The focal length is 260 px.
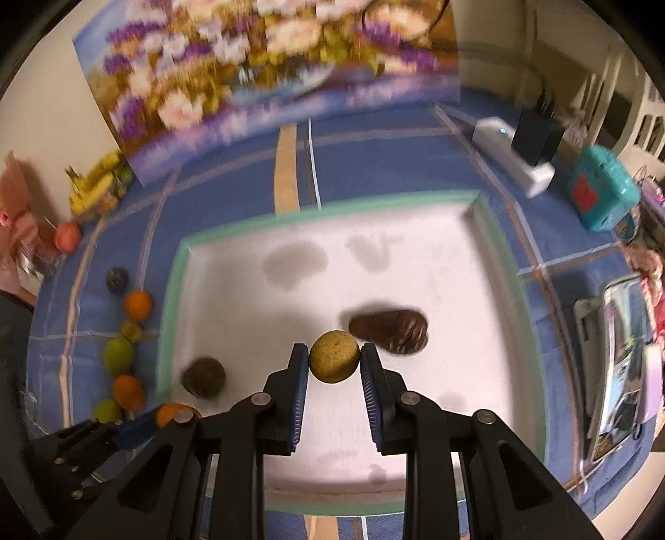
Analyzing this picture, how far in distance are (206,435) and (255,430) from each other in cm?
1.8

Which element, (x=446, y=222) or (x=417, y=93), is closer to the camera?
(x=446, y=222)

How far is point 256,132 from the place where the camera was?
1.089ft

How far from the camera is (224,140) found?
333 millimetres

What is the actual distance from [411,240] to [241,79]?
1.067ft

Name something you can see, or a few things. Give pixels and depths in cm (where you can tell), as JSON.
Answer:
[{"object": "power strip", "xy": [513, 160], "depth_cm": 21.0}, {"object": "small yellow-brown round fruit", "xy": [334, 362], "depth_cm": 10.6}, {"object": "teal box", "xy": [602, 193]}]

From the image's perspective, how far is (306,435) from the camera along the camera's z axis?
0.530 feet

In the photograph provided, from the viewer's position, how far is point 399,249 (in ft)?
0.688

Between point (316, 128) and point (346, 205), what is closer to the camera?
point (346, 205)

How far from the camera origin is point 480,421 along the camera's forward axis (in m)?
0.060

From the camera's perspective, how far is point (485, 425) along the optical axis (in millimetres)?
58

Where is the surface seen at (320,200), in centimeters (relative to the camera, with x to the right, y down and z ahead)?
(-1.1, -8.3, 24.2)

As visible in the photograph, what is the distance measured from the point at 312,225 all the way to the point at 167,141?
0.329 meters

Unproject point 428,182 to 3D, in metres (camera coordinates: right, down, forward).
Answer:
(0.101, -0.106, 0.235)

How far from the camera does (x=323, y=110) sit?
314 mm

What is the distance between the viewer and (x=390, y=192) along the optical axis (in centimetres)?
23.4

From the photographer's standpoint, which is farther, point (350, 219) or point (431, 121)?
point (431, 121)

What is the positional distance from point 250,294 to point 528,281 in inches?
9.80
